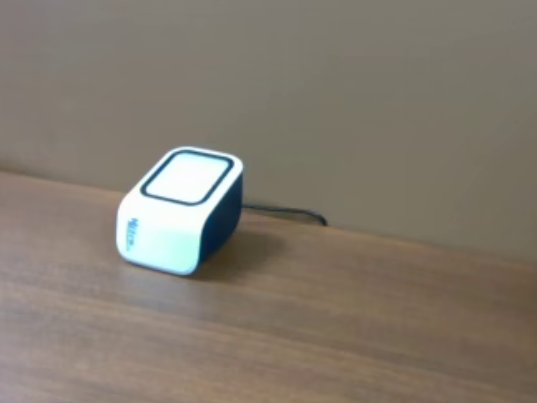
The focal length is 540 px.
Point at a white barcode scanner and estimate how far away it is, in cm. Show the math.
Location: (180, 208)
Opposite edges: (127, 195), (237, 223)
Apparent size = sqrt((237 - 127)**2 + (223 - 195)**2) = 114 px
True size ~ 10.9 cm
Depth = focal length * true size / apparent size = 540 * 10.9 / 114 = 51.6 cm
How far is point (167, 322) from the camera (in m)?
0.44
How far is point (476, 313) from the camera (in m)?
0.50
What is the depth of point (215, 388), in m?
0.37
